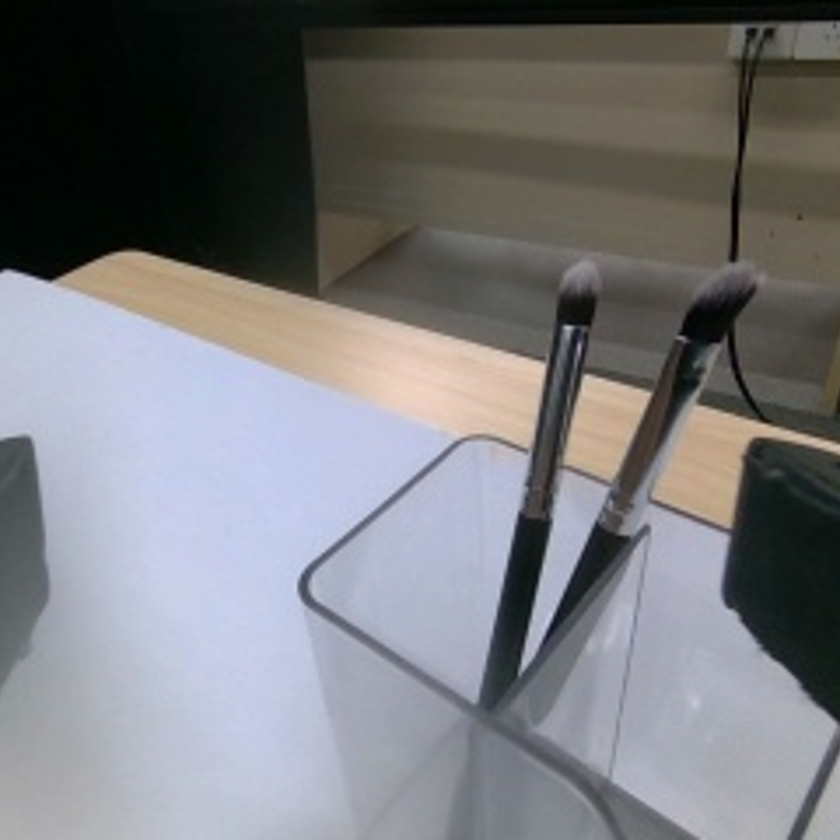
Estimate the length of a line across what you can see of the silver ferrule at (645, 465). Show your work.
True size ~ 4.0 cm
Edges: (616, 533), (698, 343)
Apparent size = sqrt((698 - 616)**2 + (533 - 343)**2) = 207 px
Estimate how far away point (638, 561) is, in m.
0.154
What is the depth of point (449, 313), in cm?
181.4
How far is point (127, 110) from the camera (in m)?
1.152
